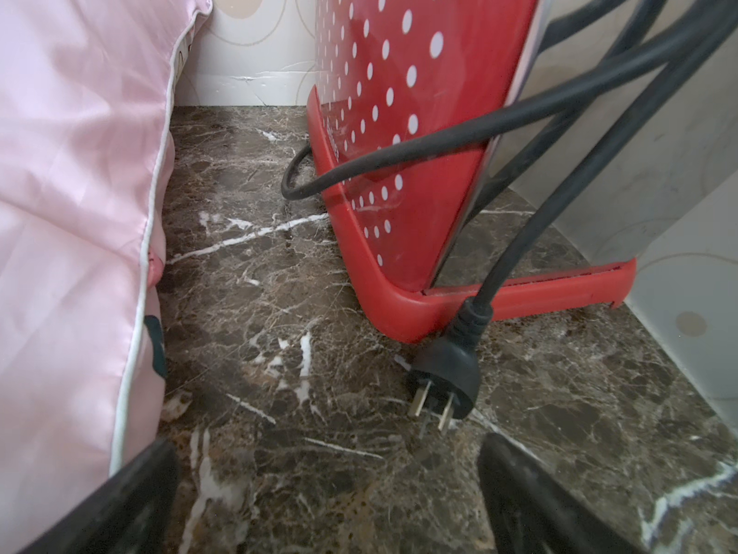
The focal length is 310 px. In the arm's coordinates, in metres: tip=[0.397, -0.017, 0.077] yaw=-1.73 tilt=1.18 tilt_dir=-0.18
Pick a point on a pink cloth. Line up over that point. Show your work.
Pink cloth: at (29, 89)
Where the gripper would land: (320, 489)
Offset right in the picture: about -0.136 m
Offset up in the picture: about 0.122 m
Picture right, in the arm's axes = (cos(yaw), sin(yaw)) = (cos(-1.73), sin(-1.73)) = (-0.159, -0.987)
Picture up, in the arm's axes = (-sin(yaw), cos(yaw)) = (0.987, -0.159)
Move = offset right * picture right + offset up * picture up = -0.136 * (-0.159, -0.987) + 0.122 * (0.987, -0.159) = (0.142, 0.115) m
Goal = tip + move = (0.397, -0.017) + (0.142, 0.115) = (0.539, 0.098) m
Length of the move = sqrt(0.142^2 + 0.115^2) = 0.183 m
Lined up to begin with (within 0.02 m)? 0.183 >= 0.02, so no
